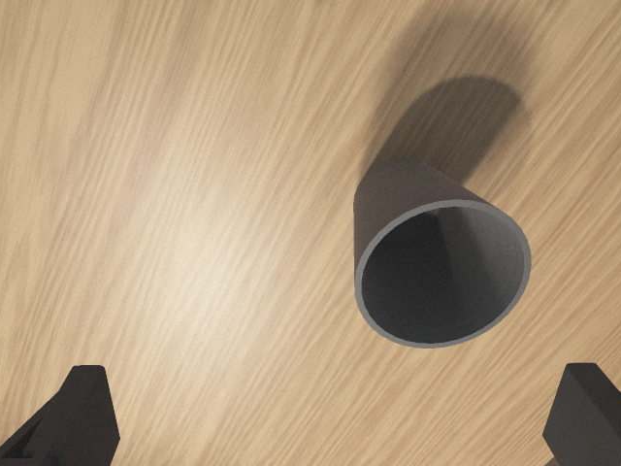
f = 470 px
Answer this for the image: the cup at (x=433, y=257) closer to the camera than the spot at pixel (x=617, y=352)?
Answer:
Yes.
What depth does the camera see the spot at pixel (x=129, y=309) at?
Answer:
I'd say 300 mm.
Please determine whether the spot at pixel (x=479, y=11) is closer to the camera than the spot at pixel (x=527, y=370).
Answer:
Yes.
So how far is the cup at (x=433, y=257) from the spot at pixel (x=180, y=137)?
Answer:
About 151 mm apart.
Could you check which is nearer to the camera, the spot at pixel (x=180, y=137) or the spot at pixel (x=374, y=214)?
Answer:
It looks like the spot at pixel (x=374, y=214) is nearer.
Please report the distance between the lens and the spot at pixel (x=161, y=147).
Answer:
Approximately 252 mm.
